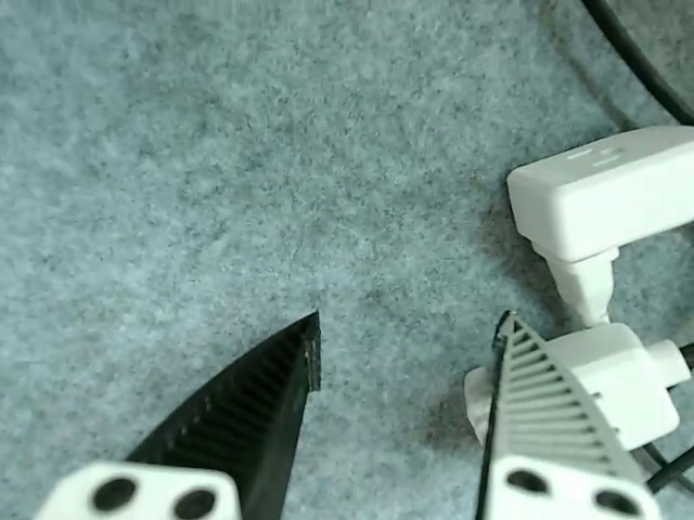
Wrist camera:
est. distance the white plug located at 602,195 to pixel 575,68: 45 millimetres
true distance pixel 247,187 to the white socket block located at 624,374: 107 millimetres
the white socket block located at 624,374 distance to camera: 124 millimetres
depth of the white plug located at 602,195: 114 millimetres
